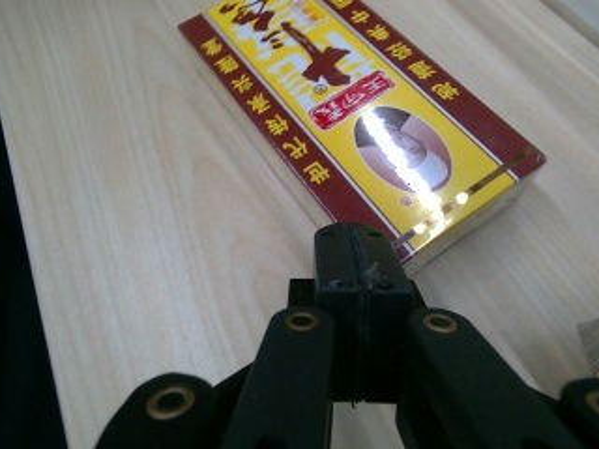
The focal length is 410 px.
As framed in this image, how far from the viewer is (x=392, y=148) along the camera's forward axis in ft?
0.386

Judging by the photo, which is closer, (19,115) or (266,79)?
(266,79)

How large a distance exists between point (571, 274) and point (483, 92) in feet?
0.235

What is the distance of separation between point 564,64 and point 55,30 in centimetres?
22.5

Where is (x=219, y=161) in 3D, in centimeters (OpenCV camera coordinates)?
(-3.0, -2.3, 15.3)

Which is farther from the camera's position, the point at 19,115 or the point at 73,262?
the point at 19,115

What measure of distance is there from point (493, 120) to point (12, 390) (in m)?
0.219

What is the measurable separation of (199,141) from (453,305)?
0.109 metres

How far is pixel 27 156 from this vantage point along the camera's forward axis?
16.7cm

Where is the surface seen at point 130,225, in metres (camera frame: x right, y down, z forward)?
(-0.061, 0.000, 0.147)

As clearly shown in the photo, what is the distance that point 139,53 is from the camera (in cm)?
18.3

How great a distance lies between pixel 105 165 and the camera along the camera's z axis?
0.160 metres

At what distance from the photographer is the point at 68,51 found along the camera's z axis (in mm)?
190

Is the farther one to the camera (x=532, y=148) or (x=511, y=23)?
(x=511, y=23)

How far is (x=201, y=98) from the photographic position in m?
0.167

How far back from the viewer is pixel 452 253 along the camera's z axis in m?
0.127

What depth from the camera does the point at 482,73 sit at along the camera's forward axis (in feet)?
0.501
